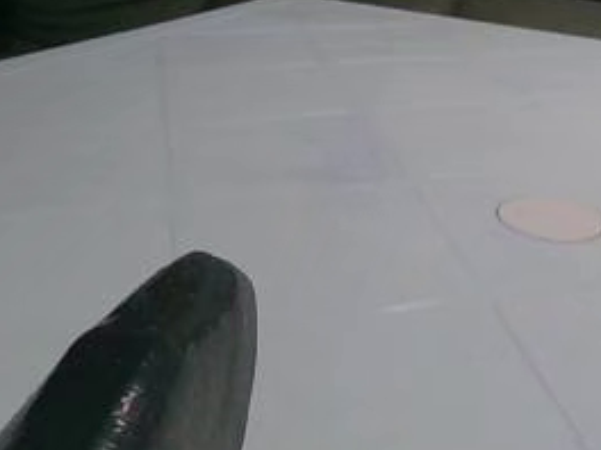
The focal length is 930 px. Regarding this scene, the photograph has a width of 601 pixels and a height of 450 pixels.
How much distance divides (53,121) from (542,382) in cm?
32.7

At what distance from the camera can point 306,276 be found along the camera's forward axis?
1.147ft

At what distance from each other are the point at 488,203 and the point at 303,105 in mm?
171

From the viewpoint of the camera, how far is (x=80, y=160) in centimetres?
46.0

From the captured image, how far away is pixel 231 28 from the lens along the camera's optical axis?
752 millimetres

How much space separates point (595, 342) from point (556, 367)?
0.024m

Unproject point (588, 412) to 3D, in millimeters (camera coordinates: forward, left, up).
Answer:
(267, -85, -56)

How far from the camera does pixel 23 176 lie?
43.9 cm

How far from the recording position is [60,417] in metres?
0.067

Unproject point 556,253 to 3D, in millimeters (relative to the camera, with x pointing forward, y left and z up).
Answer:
(373, -105, -12)

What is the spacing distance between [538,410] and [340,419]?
0.193ft

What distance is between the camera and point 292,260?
14.26 inches

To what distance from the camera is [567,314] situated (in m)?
0.322

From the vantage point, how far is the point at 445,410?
268mm

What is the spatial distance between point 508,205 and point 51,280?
201 millimetres

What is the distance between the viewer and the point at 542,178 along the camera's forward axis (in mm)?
453

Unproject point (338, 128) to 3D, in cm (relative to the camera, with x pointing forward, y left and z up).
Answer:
(51.7, -2.2, 5.3)
